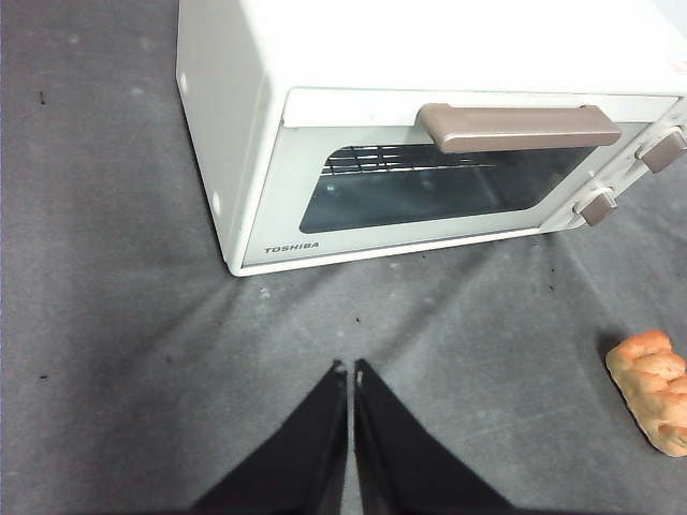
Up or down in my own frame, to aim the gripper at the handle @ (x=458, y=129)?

Up

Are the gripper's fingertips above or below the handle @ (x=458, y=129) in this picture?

Below

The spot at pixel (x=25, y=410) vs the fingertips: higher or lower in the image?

Lower

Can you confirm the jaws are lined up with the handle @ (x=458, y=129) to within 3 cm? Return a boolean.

False

